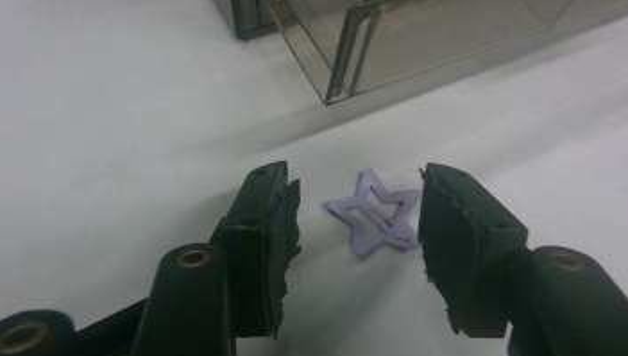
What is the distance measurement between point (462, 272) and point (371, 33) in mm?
51

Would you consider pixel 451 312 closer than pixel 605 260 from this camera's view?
Yes

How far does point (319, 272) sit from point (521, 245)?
0.189 feet

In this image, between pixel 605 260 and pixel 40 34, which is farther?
pixel 40 34

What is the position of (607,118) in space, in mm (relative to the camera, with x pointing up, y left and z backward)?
(23, -114, -148)

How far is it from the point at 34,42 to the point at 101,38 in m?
0.02

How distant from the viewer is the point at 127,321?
6.5 centimetres

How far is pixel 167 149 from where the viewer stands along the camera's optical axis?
4.97 inches

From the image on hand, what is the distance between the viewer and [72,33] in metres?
0.15

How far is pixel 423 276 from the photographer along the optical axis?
113 millimetres

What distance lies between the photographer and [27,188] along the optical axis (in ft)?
0.38

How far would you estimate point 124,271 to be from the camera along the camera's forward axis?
10.7 centimetres

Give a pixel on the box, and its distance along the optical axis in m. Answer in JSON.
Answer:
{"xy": [441, 22], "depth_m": 0.086}

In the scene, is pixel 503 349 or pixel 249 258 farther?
pixel 503 349

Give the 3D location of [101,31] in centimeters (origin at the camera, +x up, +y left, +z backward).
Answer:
(5.6, 8.0, -14.8)

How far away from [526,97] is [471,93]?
0.075ft

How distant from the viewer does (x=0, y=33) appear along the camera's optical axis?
14.4 cm

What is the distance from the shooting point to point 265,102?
13.8cm
